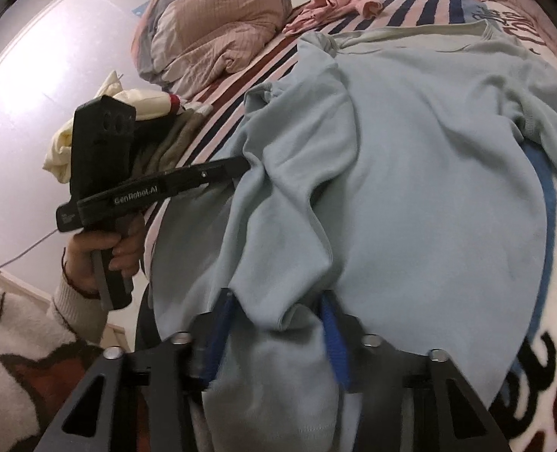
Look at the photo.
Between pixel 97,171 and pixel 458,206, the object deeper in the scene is pixel 97,171.
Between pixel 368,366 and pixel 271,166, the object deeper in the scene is pixel 271,166.
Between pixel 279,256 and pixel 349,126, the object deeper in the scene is pixel 349,126.
